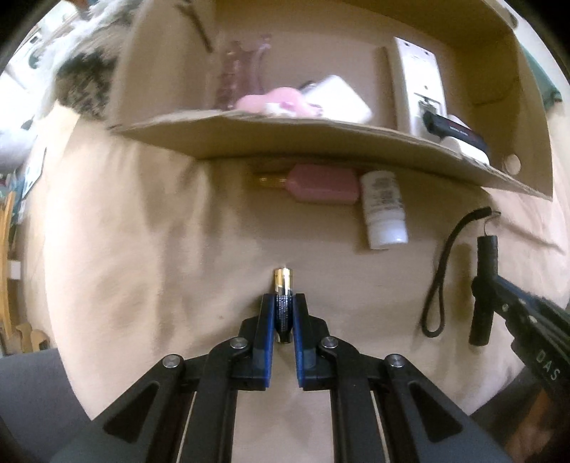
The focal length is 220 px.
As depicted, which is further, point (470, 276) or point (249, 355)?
point (470, 276)

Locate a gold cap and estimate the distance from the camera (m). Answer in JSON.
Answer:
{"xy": [272, 181], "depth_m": 0.126}

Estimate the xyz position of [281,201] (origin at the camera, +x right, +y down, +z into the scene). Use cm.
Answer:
(-0.1, -2.4, 12.8)

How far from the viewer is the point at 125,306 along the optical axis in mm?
110

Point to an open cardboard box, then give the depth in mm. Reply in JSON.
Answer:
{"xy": [321, 132], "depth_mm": 58}

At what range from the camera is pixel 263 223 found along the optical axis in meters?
0.125

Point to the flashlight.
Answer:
(487, 256)

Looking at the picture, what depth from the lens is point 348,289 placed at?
0.123 metres

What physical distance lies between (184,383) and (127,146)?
16.5 centimetres

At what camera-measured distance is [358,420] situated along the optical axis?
3.9cm

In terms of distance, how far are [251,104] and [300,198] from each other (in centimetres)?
6.2

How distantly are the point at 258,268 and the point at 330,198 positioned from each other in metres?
0.058

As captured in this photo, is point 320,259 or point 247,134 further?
point 320,259

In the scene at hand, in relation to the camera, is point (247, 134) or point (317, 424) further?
point (317, 424)

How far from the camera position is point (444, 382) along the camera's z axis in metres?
0.116

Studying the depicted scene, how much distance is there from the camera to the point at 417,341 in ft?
0.395

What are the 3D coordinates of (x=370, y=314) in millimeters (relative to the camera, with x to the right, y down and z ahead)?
(54, 44, 121)

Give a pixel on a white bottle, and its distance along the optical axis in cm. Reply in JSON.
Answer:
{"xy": [383, 210], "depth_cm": 11.8}

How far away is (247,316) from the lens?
0.381 feet

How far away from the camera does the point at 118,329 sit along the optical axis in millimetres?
107

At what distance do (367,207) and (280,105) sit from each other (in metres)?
0.077
